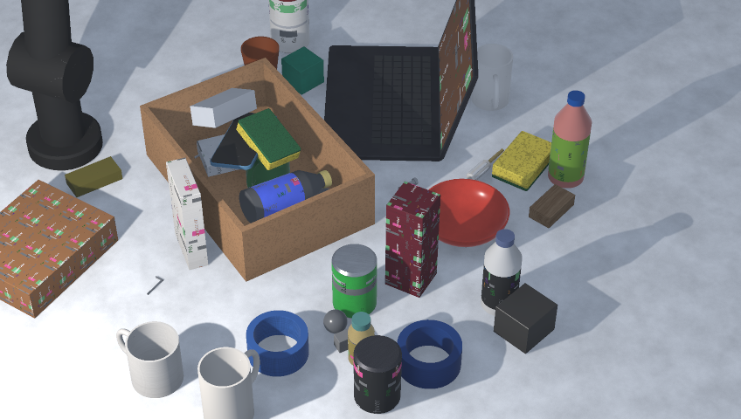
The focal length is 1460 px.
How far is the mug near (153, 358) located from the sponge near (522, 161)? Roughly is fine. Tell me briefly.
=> Roughly 0.8 m in a straight line.
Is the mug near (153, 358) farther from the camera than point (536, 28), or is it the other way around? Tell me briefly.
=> Farther: point (536, 28)
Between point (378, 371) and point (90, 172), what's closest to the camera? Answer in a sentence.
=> Point (378, 371) is nearer.
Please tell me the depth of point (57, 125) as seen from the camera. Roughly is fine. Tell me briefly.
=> 2.6 m, roughly.
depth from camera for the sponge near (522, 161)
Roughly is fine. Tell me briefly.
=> Approximately 2.7 m.
